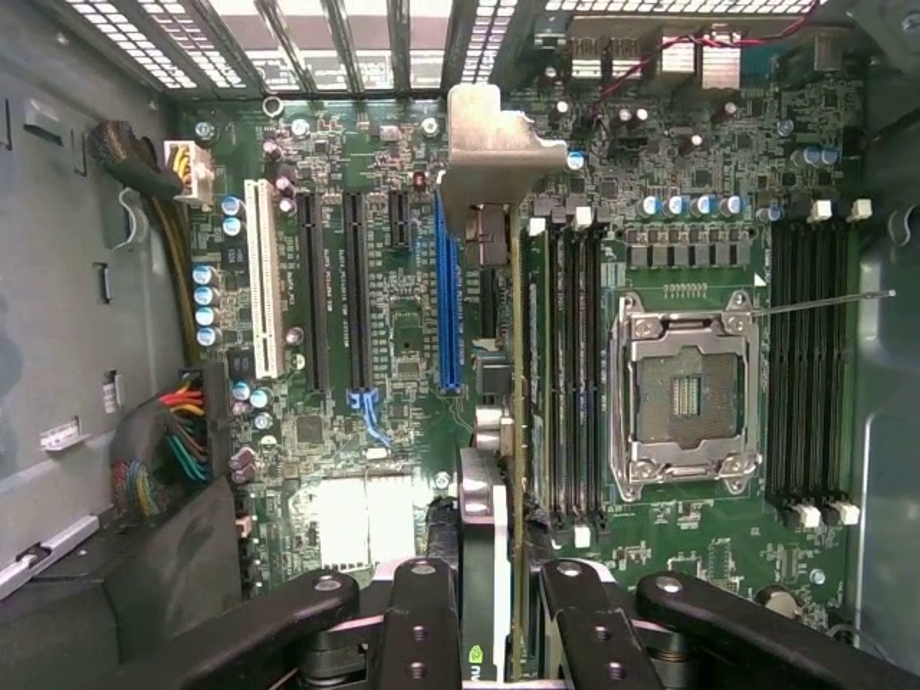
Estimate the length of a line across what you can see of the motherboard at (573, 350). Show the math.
Actual span ~ 31.4 cm
Edge pixels: (203, 350), (850, 350)
Apparent span = 850 - 203 = 647 px
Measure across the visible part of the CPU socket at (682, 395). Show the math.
Actual span ~ 8.3 cm
Edge pixels: (682, 313), (684, 481)
Apparent span = sqrt((684 - 682)**2 + (481 - 313)**2) = 168 px
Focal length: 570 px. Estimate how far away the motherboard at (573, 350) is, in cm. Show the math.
Distance = focal length * actual span / apparent span = 570 * 31.4 / 647 = 27.7 cm
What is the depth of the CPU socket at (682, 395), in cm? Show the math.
Distance = focal length * actual span / apparent span = 570 * 8.3 / 168 = 28.2 cm
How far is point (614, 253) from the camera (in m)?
0.269
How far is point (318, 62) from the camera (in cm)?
21.9
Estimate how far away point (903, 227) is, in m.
0.256
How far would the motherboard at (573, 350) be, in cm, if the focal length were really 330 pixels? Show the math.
Distance = focal length * actual span / apparent span = 330 * 31.4 / 647 = 16.0 cm
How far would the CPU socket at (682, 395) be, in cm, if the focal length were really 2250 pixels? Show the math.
Distance = focal length * actual span / apparent span = 2250 * 8.3 / 168 = 111.2 cm
